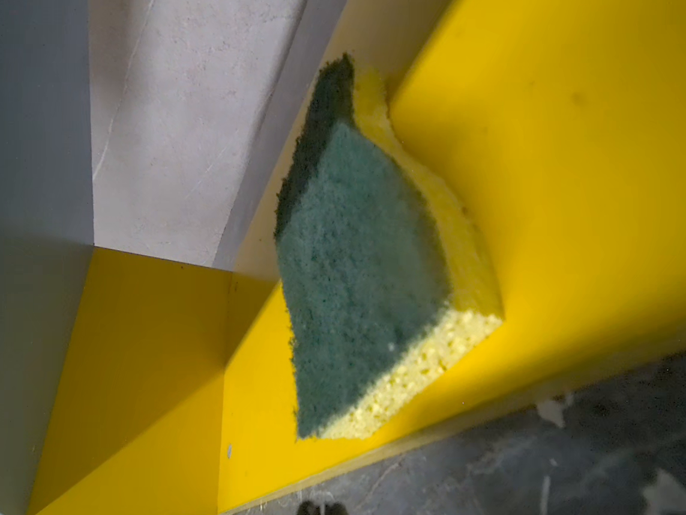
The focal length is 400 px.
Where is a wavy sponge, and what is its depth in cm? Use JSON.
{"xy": [383, 265], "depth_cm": 9.2}
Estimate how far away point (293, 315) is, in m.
0.136
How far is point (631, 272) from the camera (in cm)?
6.4
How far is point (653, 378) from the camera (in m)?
0.069
